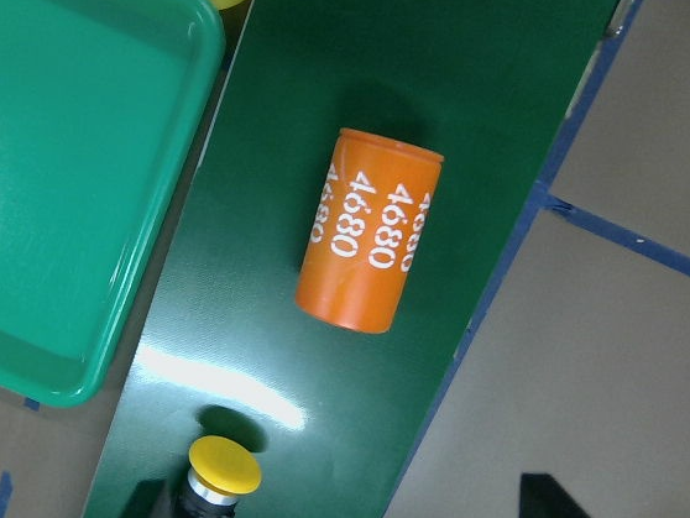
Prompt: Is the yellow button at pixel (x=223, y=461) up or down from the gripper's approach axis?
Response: down

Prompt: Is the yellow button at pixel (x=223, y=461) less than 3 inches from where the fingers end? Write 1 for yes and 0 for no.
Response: 0

